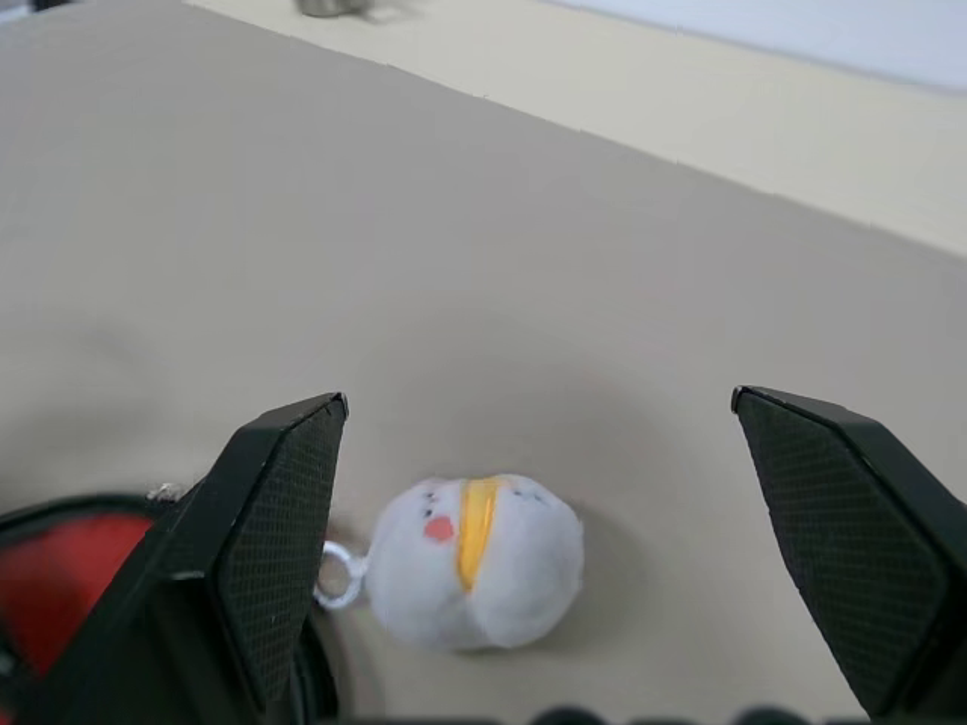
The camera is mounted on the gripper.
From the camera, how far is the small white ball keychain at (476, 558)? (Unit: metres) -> Estimated at 0.165m.
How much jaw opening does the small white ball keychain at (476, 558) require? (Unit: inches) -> I'd put it at 1.9in.
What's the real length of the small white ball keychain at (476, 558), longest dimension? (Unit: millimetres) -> around 76mm
